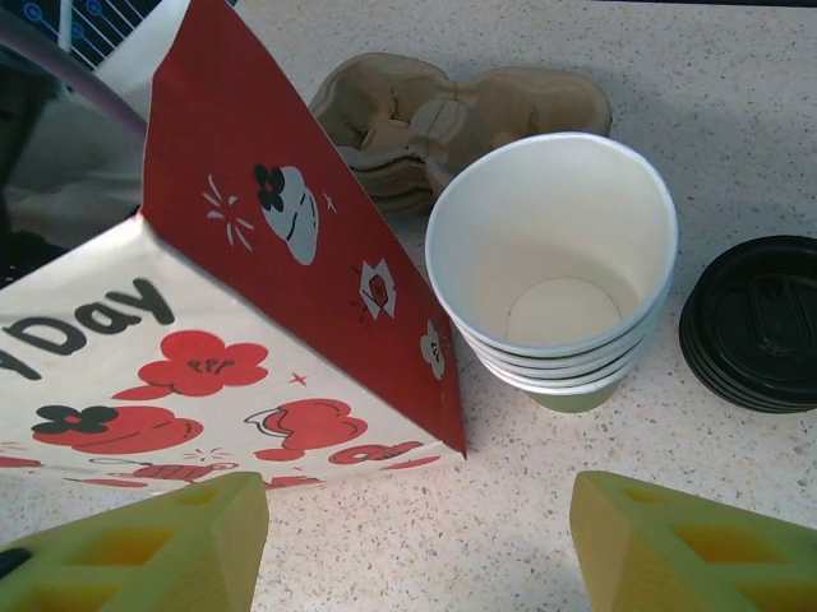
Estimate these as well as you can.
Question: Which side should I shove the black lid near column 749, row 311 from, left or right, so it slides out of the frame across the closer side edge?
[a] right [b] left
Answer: [b]

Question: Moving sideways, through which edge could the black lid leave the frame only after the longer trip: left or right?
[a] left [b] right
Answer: [a]

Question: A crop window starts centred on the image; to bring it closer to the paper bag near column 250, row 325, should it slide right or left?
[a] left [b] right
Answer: [a]

